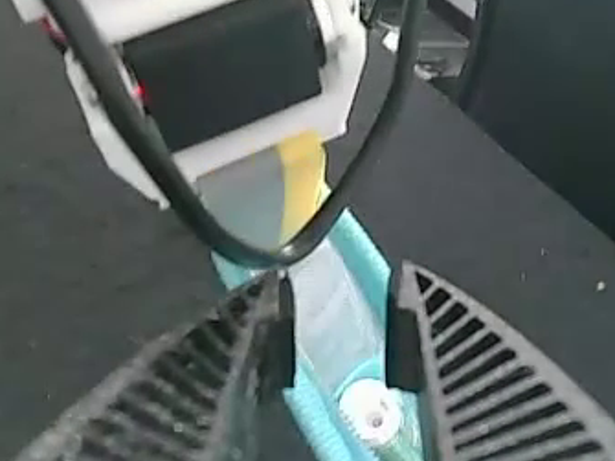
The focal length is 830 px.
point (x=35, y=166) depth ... 0.44 m
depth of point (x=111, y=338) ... 0.37 m
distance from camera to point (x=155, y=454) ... 0.09 m
